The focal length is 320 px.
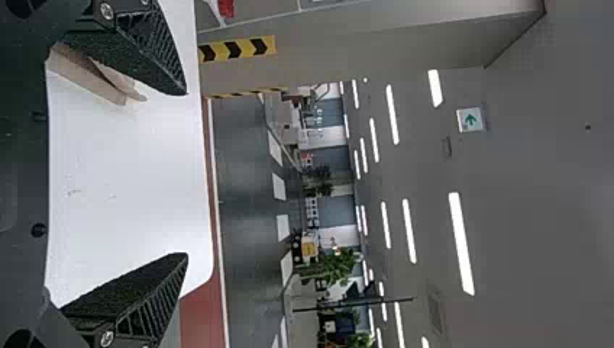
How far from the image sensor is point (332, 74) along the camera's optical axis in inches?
110.65

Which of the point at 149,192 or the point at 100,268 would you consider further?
the point at 149,192

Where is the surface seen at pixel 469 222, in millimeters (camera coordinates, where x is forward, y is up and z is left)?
(3691, -588, -1865)

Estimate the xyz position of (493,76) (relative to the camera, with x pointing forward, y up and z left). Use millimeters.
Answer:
(2872, 888, -1669)

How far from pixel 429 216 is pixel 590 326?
10.018 ft

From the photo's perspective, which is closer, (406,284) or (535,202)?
(535,202)

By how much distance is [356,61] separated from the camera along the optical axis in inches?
102.83

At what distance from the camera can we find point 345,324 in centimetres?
1169.1

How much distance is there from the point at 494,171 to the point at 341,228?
26.570ft

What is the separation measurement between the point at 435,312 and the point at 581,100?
4.44 meters

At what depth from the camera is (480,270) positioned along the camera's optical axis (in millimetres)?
3585

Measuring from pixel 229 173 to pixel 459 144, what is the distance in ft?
9.12

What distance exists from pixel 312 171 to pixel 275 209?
4366mm

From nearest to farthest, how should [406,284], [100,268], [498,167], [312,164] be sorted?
[100,268] → [498,167] → [406,284] → [312,164]

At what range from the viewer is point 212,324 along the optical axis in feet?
8.98

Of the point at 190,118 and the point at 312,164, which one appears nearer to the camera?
the point at 190,118

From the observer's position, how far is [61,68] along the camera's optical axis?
26.8cm

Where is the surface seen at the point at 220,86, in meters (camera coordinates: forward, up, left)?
(2.778, 0.764, 0.805)

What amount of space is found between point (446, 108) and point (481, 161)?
3.230 ft

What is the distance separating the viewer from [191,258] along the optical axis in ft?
1.61

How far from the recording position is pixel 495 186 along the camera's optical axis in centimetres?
305.6

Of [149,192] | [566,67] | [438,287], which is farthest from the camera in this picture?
[438,287]

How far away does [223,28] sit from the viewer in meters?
2.22
